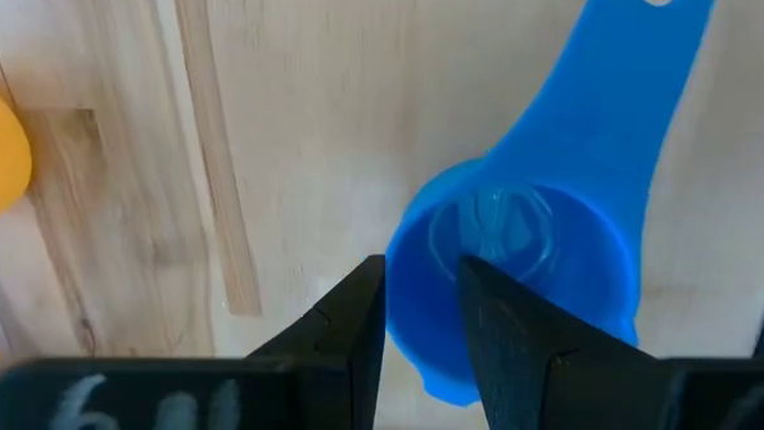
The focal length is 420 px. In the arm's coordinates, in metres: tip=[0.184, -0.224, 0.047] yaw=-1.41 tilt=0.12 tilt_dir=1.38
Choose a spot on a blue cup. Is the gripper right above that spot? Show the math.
Blue cup: at (514, 245)
Spot straight below the gripper: (428, 243)
Offset right in the image ≈ 0.028 m
Offset up in the image ≈ -0.003 m
Image right, in the arm's axes = (cos(yaw), sin(yaw)) = (cos(-1.41), sin(-1.41)) = (0.160, -0.987)
Image up, in the arm's axes = (-sin(yaw), cos(yaw)) = (0.987, 0.160)
Move = offset right * image right + offset up * image up = 0.028 * (0.160, -0.987) + (-0.003) * (0.987, 0.160) = (0.002, -0.028) m
Goal = tip + move = (0.184, -0.224) + (0.002, -0.028) = (0.186, -0.252) m
Length of the move = sqrt(0.002^2 + (-0.028)^2) = 0.028 m
Lined up (within 0.02 m)? 0.028 >= 0.02, so no
